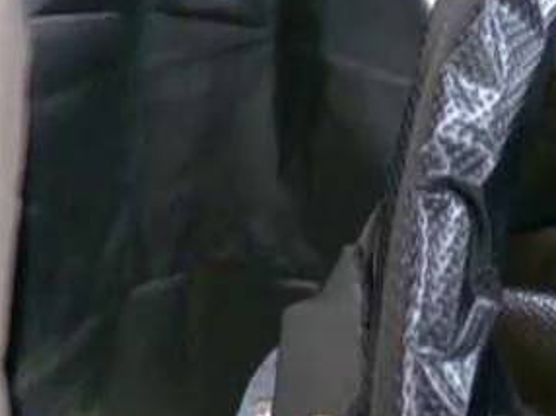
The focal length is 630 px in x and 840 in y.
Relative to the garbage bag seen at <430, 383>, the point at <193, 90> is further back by 0.277 m.
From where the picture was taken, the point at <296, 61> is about 0.398 m away.
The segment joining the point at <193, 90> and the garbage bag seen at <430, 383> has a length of 0.294 m.
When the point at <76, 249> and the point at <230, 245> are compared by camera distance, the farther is the point at <230, 245>.
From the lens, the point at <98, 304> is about 0.334 m away.
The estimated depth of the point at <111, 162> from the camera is 0.323 m.
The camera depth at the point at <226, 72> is 0.382 m.
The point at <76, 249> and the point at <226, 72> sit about 0.124 m from each other.
